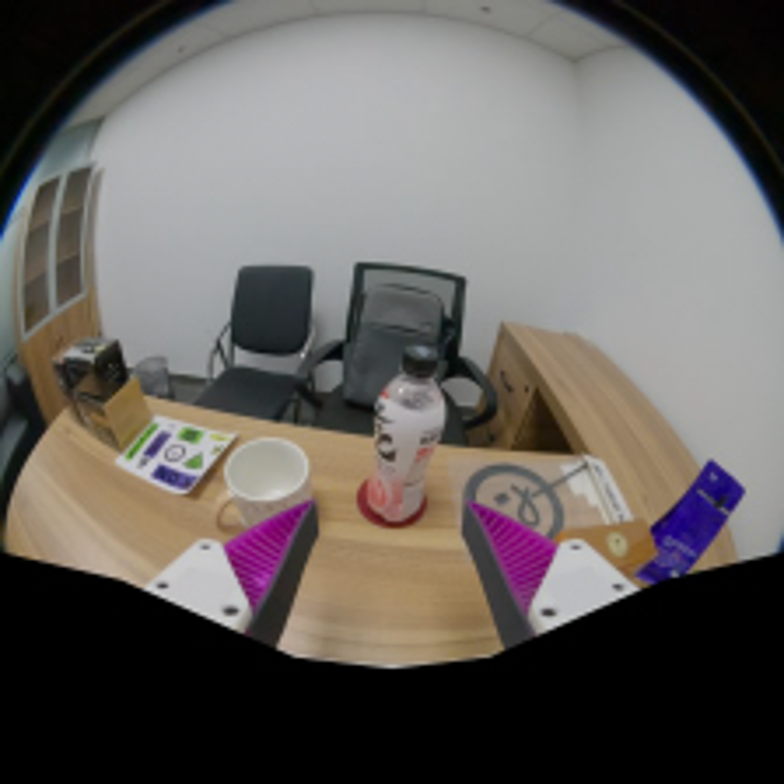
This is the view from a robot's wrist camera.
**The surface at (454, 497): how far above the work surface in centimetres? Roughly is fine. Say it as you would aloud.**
Zero centimetres.

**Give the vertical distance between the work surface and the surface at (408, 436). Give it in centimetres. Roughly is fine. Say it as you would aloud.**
Fourteen centimetres.

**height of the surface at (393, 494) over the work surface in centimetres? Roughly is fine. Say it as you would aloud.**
Six centimetres.

